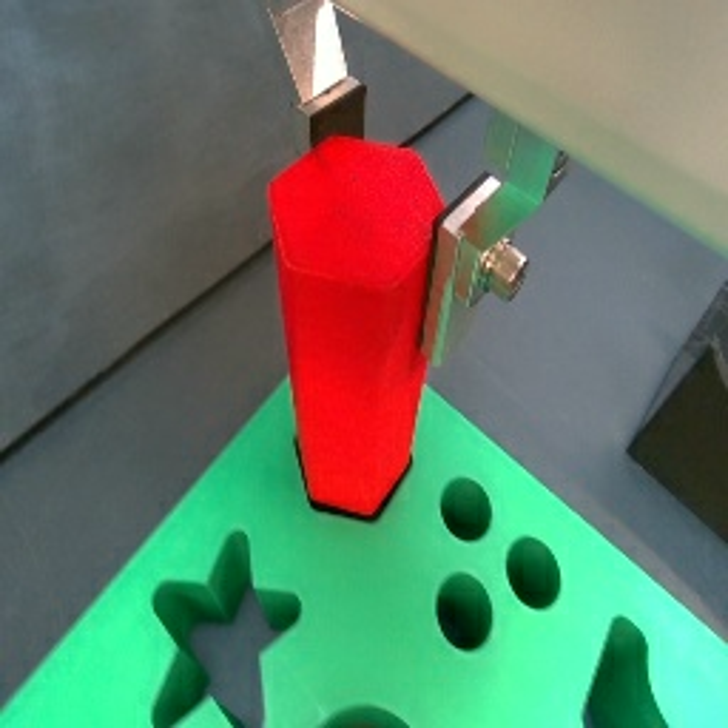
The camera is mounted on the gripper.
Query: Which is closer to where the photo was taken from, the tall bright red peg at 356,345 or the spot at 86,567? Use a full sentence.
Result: Of the tall bright red peg at 356,345 and the spot at 86,567, the lower depth value goes to the tall bright red peg at 356,345.
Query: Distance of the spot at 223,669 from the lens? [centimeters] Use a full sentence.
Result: The depth of the spot at 223,669 is 19.8 cm.
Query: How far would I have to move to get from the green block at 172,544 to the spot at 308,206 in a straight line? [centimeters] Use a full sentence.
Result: From the green block at 172,544 to the spot at 308,206 it is 12.1 cm.
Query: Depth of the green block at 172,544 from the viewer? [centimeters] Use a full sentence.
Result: From the lens, the green block at 172,544 is about 17.7 cm away.
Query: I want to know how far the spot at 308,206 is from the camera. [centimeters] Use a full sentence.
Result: The estimated depth of the spot at 308,206 from the camera is 11.6 cm.
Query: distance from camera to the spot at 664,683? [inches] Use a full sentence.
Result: The z-distance from the camera to the spot at 664,683 is 6.3 in.
